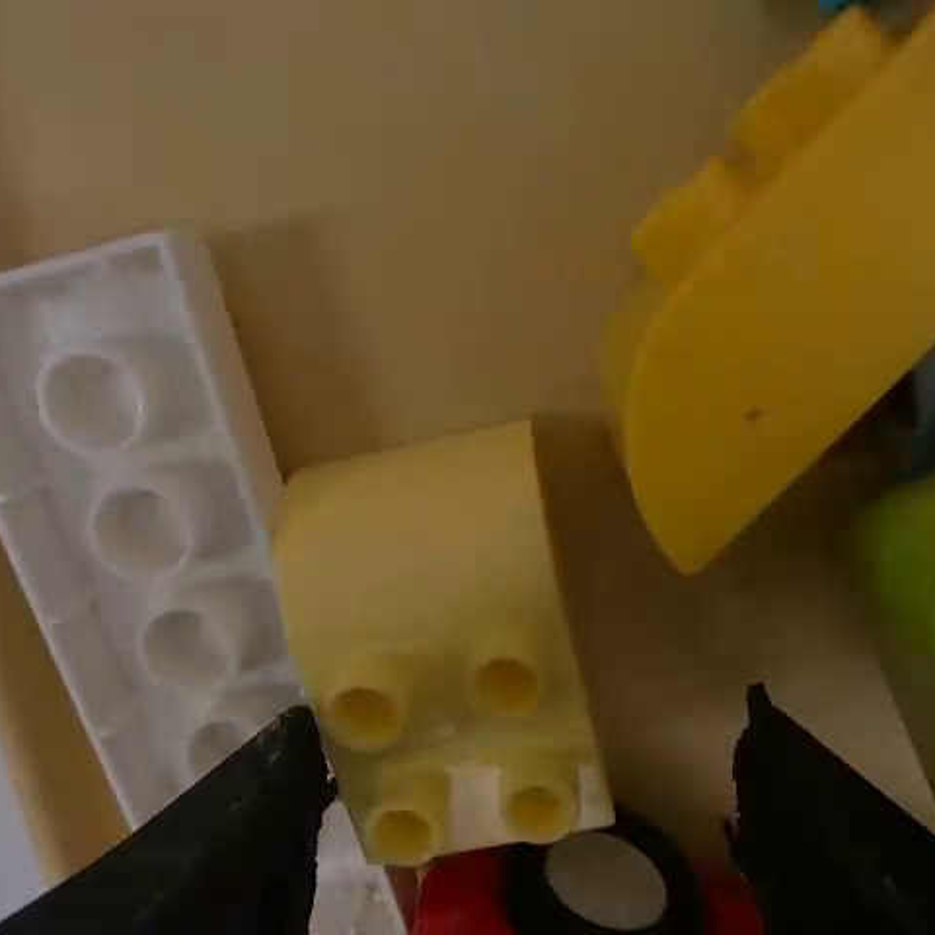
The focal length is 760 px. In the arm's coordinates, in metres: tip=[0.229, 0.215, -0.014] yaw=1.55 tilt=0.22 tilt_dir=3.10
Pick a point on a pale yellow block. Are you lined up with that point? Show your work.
Pale yellow block: at (417, 583)
Going straight down, the gripper lands at: (527, 750)
Gap right in the picture ≈ -0.012 m
Gap up in the picture ≈ 0.026 m
Picture right, in the arm's axes = (cos(yaw), sin(yaw)) = (cos(1.55), sin(1.55)) = (0.021, 1.000)
Picture up, in the arm's axes = (-sin(yaw), cos(yaw)) = (-1.000, 0.021)
Move = gap right * picture right + gap up * picture up = -0.012 * (0.021, 1.000) + 0.026 * (-1.000, 0.021) = (-0.026, -0.011) m
Goal = tip + move = (0.229, 0.215) + (-0.026, -0.011) = (0.203, 0.204) m
Distance to move = sqrt((-0.026)^2 + (-0.011)^2) = 0.028 m
Lined up (within 0.02 m)? 0.028 >= 0.02, so no
